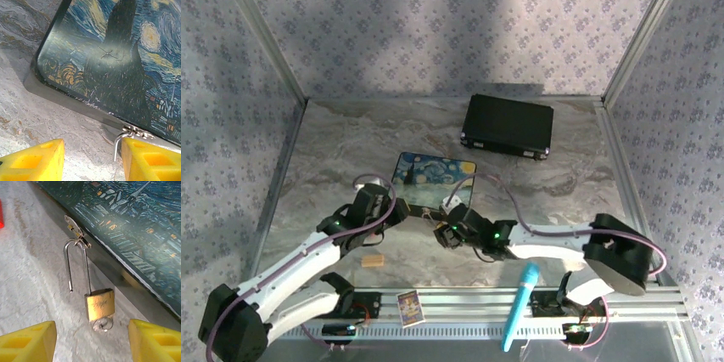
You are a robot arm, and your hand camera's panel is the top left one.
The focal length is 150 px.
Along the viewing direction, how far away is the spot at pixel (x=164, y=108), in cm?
15.2 cm
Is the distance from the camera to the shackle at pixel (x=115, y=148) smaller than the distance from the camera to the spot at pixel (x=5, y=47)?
nope
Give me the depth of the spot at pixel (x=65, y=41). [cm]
10.7 cm
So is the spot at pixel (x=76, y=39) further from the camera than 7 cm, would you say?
yep
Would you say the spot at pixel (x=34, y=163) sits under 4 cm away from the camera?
nope
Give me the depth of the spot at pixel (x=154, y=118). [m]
0.145 m
